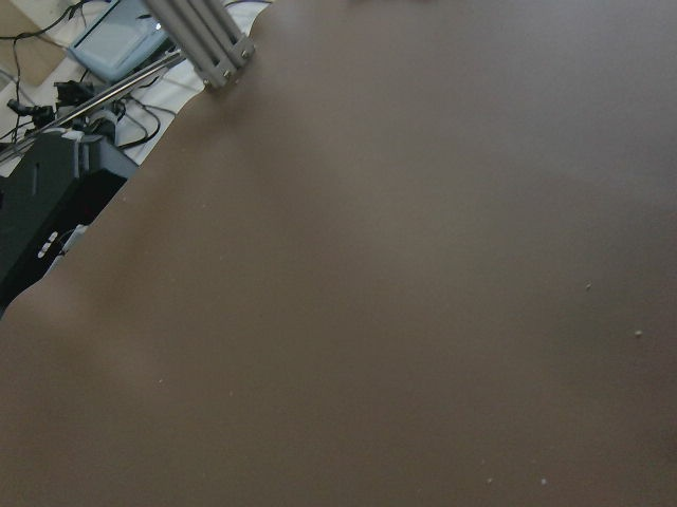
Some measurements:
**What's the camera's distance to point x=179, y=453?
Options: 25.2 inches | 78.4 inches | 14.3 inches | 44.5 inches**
14.3 inches

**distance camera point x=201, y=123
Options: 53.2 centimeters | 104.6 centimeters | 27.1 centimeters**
53.2 centimeters

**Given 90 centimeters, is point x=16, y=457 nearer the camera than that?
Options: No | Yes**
Yes

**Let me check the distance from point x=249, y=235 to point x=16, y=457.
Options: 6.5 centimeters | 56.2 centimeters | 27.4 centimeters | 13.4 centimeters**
27.4 centimeters

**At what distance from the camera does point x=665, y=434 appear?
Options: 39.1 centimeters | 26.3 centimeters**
26.3 centimeters

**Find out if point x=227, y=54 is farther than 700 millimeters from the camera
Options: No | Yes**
No

